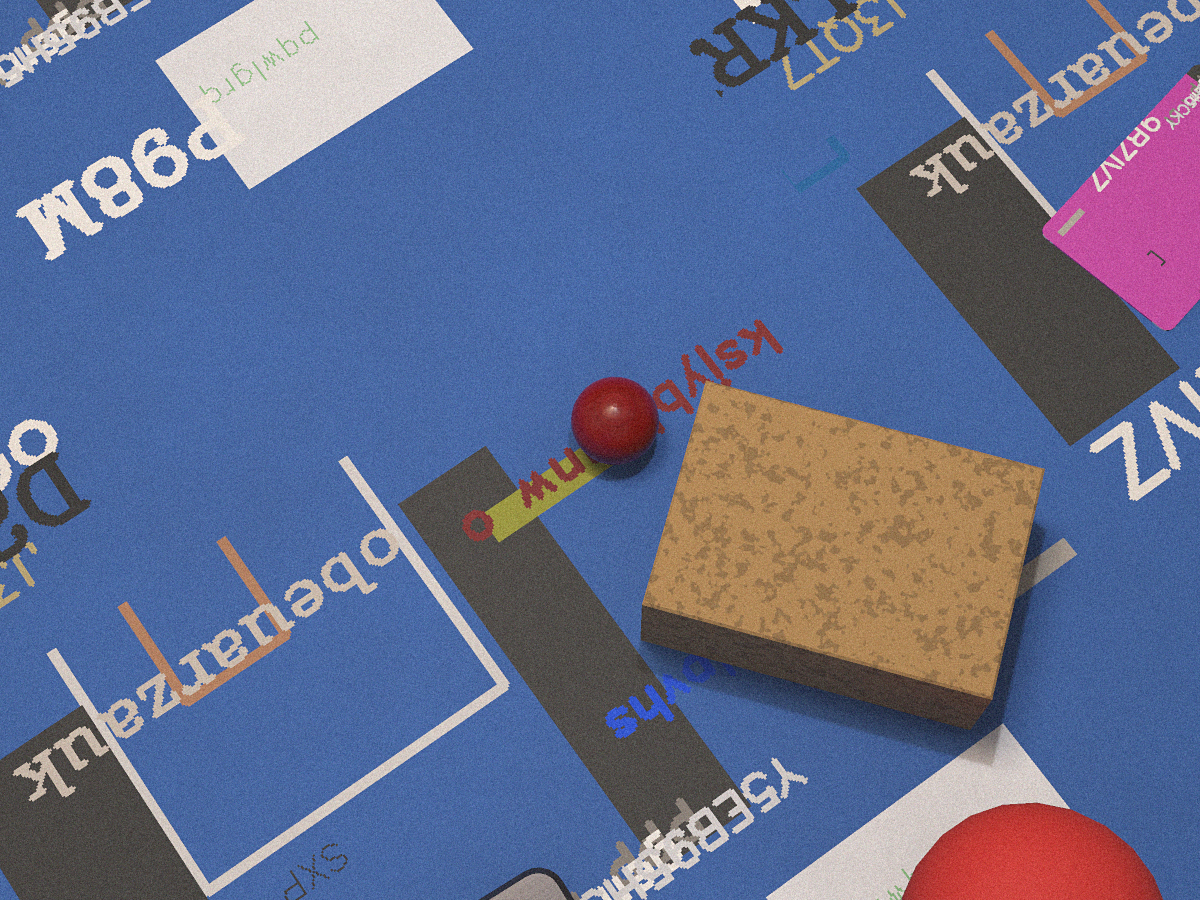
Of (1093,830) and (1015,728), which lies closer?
(1093,830)

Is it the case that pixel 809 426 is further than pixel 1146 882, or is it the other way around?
pixel 809 426

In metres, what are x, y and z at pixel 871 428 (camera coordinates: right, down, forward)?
(0.082, -0.006, 0.665)

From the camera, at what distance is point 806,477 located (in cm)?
66.0

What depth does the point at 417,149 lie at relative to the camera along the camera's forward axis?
2.443 feet

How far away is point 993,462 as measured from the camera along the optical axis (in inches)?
26.02

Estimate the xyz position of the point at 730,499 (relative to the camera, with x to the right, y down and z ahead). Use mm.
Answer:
(39, 15, 658)

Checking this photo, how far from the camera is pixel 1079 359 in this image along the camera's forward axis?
2.357ft

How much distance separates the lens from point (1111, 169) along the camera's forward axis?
739 millimetres

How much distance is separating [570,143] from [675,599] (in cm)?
17.9

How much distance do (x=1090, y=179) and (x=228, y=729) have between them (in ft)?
1.096

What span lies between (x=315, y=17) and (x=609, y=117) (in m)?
0.108

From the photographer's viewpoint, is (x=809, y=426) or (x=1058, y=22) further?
(x=1058, y=22)

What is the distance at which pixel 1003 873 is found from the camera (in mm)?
599

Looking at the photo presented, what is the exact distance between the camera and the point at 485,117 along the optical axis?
2.455 ft

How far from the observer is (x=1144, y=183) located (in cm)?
73.8

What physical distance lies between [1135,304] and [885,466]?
122mm
